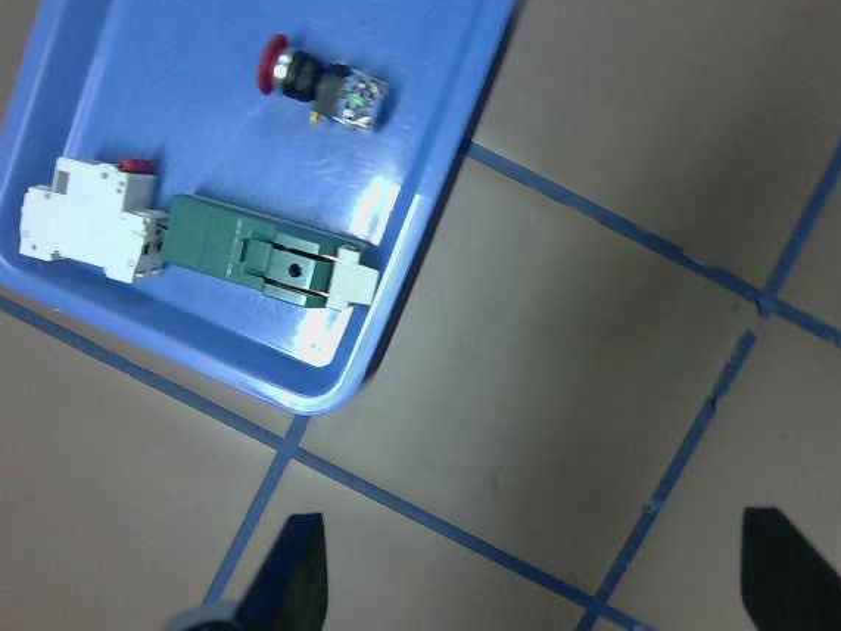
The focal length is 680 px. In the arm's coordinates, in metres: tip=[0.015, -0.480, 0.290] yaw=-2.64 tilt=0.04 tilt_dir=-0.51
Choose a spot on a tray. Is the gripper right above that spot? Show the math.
Tray: at (158, 18)
Spot straight below the gripper: (507, 330)
Gap right in the image ~ -0.223 m
Gap up in the image ~ 0.208 m
Image right, in the arm's axes = (cos(yaw), sin(yaw)) = (cos(-2.64), sin(-2.64)) = (-0.877, -0.481)
Image up, in the arm's axes = (-sin(yaw), cos(yaw)) = (0.481, -0.877)
Move = gap right * image right + gap up * image up = -0.223 * (-0.877, -0.481) + 0.208 * (0.481, -0.877) = (0.296, -0.075) m
Target = tip + move = (0.015, -0.480) + (0.296, -0.075) = (0.311, -0.555) m
Length of the move = sqrt(0.296**2 + (-0.075)**2) = 0.305 m
Lined up (within 0.02 m)? 0.305 >= 0.02, so no
